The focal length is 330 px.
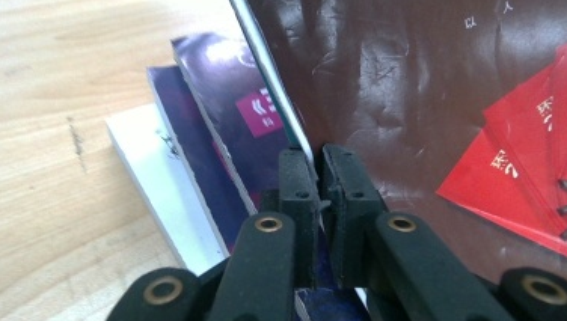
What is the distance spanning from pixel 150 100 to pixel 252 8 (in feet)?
0.41

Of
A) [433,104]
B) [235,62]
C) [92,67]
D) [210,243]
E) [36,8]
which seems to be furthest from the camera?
[36,8]

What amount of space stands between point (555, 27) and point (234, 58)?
167 millimetres

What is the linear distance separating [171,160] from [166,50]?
0.379ft

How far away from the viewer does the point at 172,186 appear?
0.15 meters

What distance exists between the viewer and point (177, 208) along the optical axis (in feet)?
0.47

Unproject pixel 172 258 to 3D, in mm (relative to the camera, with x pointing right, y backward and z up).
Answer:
(-51, -150, -45)

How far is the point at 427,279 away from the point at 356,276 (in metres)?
0.03

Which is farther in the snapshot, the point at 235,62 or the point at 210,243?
the point at 235,62

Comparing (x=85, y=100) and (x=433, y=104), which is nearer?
(x=433, y=104)

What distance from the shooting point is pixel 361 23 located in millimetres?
132

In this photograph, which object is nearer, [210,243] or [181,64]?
[210,243]

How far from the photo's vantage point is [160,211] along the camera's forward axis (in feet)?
0.46

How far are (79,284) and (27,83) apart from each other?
137mm

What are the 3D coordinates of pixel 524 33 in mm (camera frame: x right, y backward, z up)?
(121, -163, 64)

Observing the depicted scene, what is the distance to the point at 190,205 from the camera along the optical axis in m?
0.14

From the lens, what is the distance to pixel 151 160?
15.6 centimetres

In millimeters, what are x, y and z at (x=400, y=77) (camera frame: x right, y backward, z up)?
(52, -145, 37)

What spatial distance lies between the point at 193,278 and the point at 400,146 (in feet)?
0.39

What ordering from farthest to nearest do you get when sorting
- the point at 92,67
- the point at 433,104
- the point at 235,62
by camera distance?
the point at 92,67, the point at 235,62, the point at 433,104

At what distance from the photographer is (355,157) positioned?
0.10 metres

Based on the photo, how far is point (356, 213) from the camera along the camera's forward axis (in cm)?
7.9

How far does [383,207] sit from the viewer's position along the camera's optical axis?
0.08 metres
